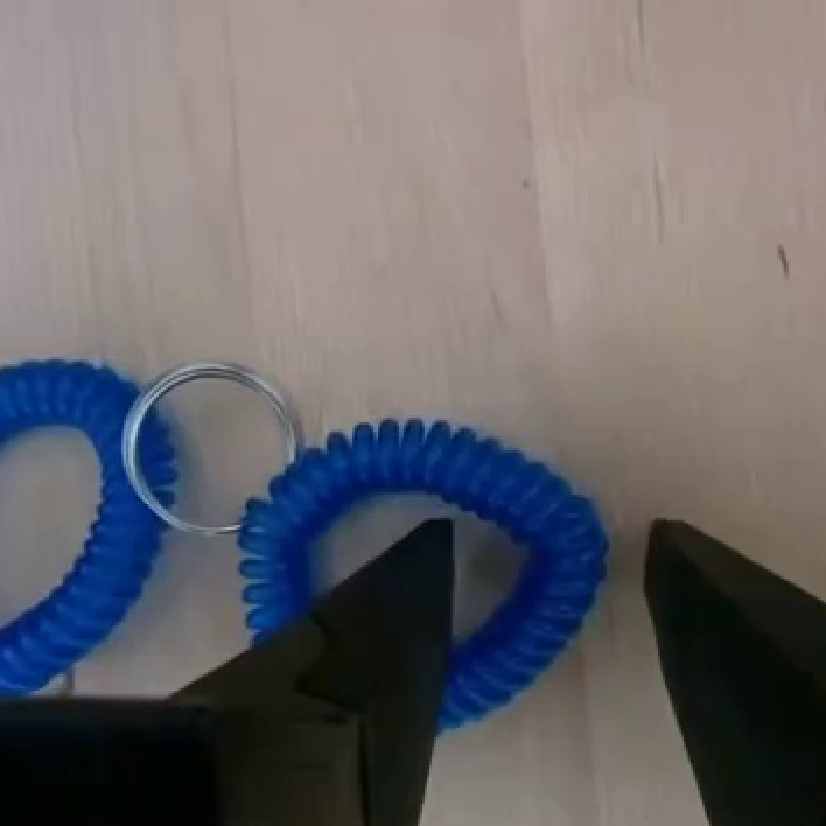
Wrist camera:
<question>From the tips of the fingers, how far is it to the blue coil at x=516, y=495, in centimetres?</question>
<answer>2.1</answer>
